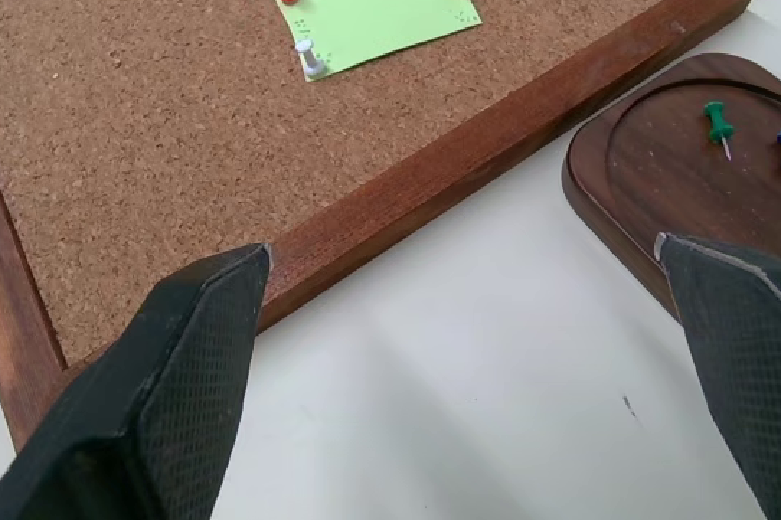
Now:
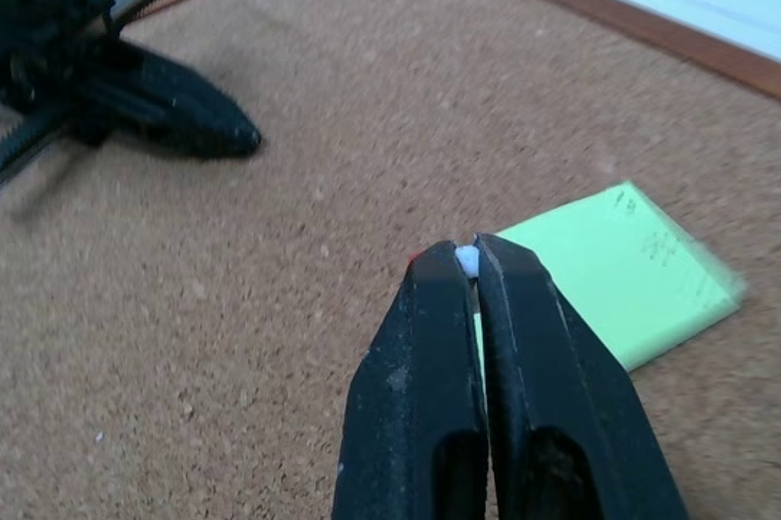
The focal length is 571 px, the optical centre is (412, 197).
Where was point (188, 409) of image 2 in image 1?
[117, 61]
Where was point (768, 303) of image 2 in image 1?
[500, 12]
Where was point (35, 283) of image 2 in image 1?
out of view
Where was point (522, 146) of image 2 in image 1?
out of view
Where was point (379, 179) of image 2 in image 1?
out of view
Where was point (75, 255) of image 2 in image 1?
out of view
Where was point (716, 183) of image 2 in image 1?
out of view
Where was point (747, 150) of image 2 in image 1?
out of view
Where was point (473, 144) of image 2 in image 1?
out of view
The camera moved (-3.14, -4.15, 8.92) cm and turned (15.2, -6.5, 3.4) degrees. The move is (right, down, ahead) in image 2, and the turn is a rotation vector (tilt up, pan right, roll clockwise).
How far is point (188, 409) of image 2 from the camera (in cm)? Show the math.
In image 1: (117, 61)
Lens distortion: small
With the camera's turn undone = (117, 61) rotated by (-15.2, 6.5, -3.4) degrees = (198, 232)
Disparity in y = 232 - 409 = -177 px
Pixels from centre = 232 - 197 = 35 px
Depth = (focal length * move down - pixels from centre * move ahead) / disparity = (571 * (-4.15) - 35 * 8.92) / (-177) = (-2369.65 - 312.2) / (-177) = -2681.85 / (-177) = 15.2 cm
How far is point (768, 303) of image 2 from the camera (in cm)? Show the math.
In image 1: (500, 12)
Lens distortion: small
With the camera's turn undone = (500, 12) rotated by (-15.2, 6.5, -3.4) degrees = (555, 161)
Disparity in x = 555 - 768 = -213 px
Pixels from centre = 555 - 412 = 143 px
Depth = (focal length * move right - pixels from centre * move ahead) / disparity = (571 * (-3.14) - 143 * 8.92) / (-213) = (-1792.94 - 1275.56) / (-213) = -3068.5 / (-213) = 14.4 cm
